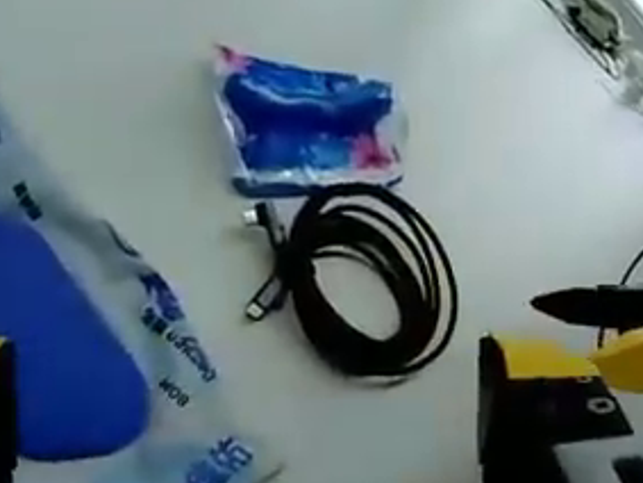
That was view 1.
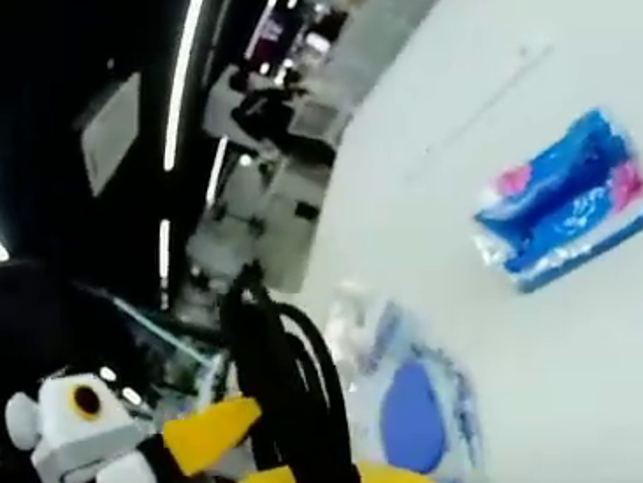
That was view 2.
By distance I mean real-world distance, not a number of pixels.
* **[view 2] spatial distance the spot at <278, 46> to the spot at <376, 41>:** 2835 mm
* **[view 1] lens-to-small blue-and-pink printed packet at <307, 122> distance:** 294 mm
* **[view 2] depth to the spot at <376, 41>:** 1008 mm
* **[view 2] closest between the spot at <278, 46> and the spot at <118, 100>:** the spot at <118, 100>
